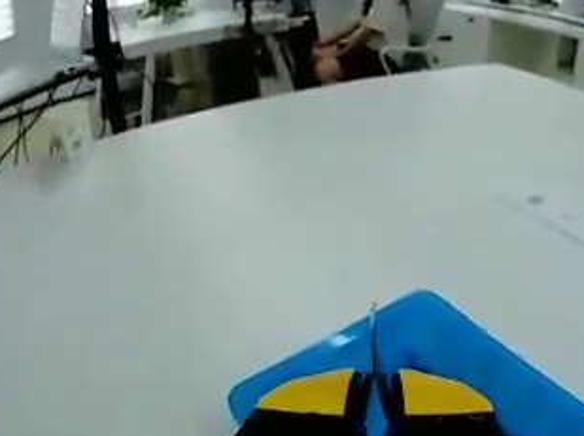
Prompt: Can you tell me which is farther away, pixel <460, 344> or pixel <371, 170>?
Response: pixel <371, 170>

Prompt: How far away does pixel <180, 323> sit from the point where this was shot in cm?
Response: 26.7

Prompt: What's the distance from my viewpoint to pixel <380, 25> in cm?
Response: 183.1

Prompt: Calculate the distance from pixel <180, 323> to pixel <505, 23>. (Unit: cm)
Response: 314.0

